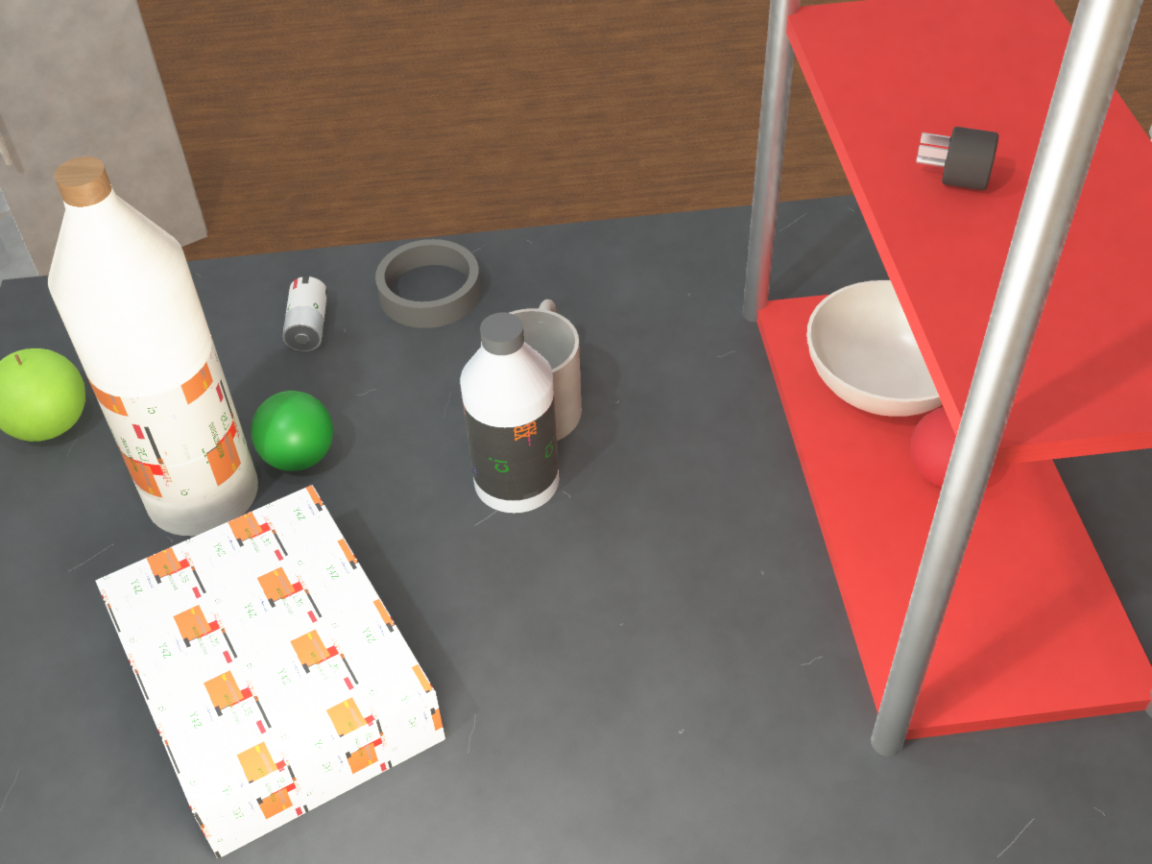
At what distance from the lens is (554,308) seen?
3.553 ft

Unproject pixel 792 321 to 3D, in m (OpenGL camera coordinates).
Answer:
(0.186, 0.095, -1.125)

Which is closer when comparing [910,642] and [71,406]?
[910,642]

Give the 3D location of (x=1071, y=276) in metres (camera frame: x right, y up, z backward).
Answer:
(0.278, 0.088, -0.734)

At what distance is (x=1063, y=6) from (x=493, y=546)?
280.3 centimetres

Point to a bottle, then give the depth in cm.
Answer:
(510, 419), 93.1 cm

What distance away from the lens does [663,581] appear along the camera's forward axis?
96.5cm

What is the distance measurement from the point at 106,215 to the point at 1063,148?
22.53 inches

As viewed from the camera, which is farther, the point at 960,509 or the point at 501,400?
the point at 501,400

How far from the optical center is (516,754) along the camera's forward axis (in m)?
0.875

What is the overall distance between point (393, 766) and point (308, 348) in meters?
0.410

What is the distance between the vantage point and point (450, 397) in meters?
1.095

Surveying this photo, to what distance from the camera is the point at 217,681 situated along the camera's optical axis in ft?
2.773

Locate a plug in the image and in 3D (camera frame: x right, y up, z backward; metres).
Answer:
[961,156], at (0.226, 0.161, -0.766)

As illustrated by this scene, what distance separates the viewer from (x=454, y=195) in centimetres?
279.4

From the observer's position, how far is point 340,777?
844mm

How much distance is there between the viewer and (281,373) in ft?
3.673

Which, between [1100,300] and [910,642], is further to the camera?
[910,642]

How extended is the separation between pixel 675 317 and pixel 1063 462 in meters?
0.344
